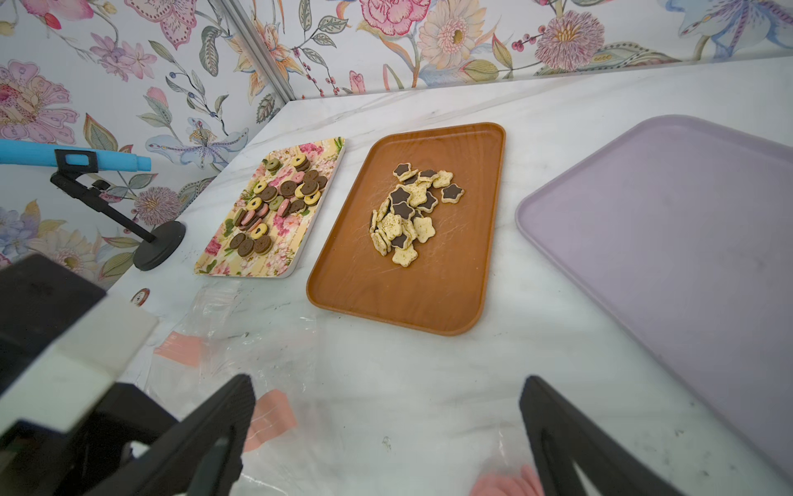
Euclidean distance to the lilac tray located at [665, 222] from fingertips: 31.6 centimetres
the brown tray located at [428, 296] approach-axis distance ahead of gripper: 18.4 centimetres
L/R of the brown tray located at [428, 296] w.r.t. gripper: Right
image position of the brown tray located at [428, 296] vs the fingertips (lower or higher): Higher
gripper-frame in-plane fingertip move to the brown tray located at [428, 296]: 4.3 centimetres to the right; 10.2 centimetres down
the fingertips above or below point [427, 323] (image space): Below
